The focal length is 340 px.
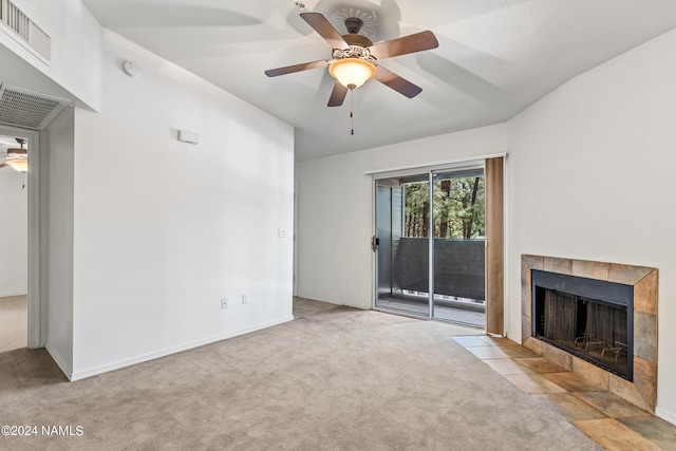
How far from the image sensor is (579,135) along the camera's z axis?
2906mm

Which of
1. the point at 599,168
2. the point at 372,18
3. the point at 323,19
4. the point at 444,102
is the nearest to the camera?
the point at 323,19

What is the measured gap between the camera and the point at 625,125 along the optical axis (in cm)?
248

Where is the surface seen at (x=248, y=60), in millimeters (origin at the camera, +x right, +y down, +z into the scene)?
(-784, -1448, 2945)

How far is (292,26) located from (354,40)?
518mm

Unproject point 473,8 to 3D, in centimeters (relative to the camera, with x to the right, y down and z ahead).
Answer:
(85, -136, 211)

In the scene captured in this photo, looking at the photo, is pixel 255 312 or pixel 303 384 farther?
pixel 255 312

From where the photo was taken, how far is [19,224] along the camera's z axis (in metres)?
6.14

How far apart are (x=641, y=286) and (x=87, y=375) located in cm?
417

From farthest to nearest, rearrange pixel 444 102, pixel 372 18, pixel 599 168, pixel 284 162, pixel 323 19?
pixel 284 162 > pixel 444 102 > pixel 599 168 > pixel 372 18 > pixel 323 19

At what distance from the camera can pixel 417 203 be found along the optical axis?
4992 millimetres

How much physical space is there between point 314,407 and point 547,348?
2395 millimetres

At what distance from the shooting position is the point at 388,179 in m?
5.27

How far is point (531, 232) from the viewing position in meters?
3.57

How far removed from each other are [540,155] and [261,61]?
287 centimetres

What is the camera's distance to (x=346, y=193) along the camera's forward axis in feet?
18.4

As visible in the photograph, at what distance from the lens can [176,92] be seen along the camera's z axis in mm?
3230

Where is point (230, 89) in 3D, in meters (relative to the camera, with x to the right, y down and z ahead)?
(-1.14, -1.45, 3.57)

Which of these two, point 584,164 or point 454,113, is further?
point 454,113

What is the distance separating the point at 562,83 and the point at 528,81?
0.32 m

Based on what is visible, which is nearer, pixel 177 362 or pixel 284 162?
pixel 177 362

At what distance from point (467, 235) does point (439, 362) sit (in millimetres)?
2009

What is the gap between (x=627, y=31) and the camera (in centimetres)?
223
